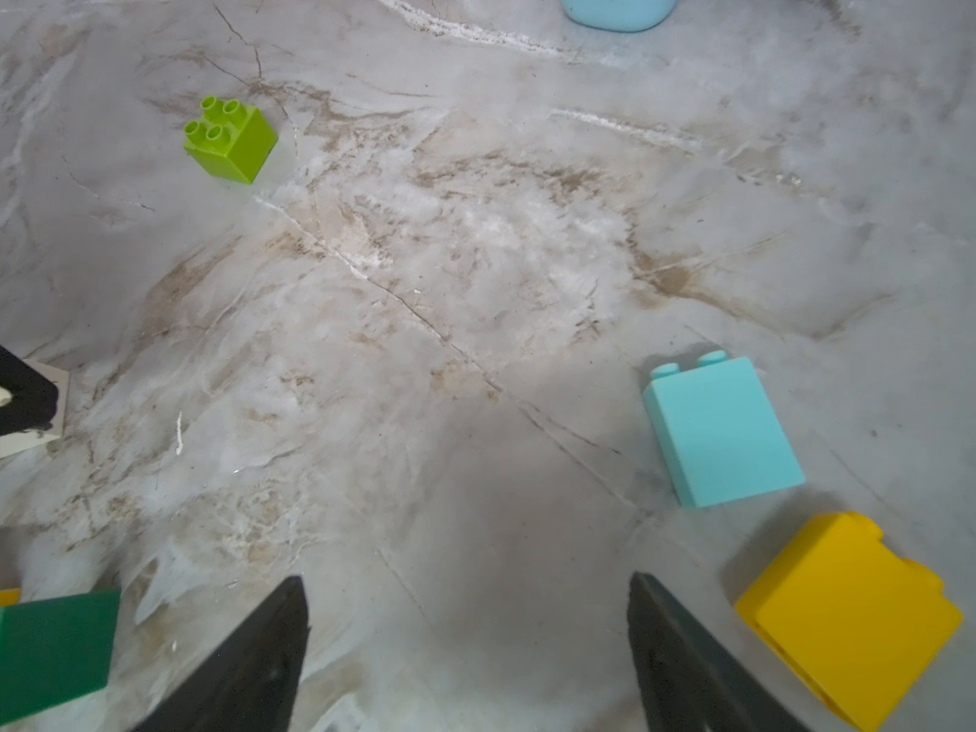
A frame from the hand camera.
(1) If a background remover erased everything farther away than the nearer of the lime brick seen at column 231, row 135 and the yellow brick seen at column 850, row 617, would the lime brick seen at column 231, row 135 be erased?
Solution: yes
(2) Starting at the light-blue brick seen at column 720, row 432 in the picture, which horizontal direction leads toward the lime brick seen at column 231, row 135, right or left?
Solution: left
(3) Moving the light-blue brick seen at column 720, row 432 and the lime brick seen at column 231, row 135 only sideways so that one eclipses the other as seen from the camera, which gets eclipsed, the light-blue brick seen at column 720, row 432 or the lime brick seen at column 231, row 135?
Solution: the lime brick
(4) If a scanner read the photo column by column starting from the right, which would it reach first: the lime brick seen at column 231, row 135 or the light-blue brick seen at column 720, row 432?
Solution: the light-blue brick
(5) Rotating the picture 90 degrees counterclockwise, which would sit farther left, the yellow brick seen at column 850, row 617 or the light-blue brick seen at column 720, row 432?
Solution: the light-blue brick
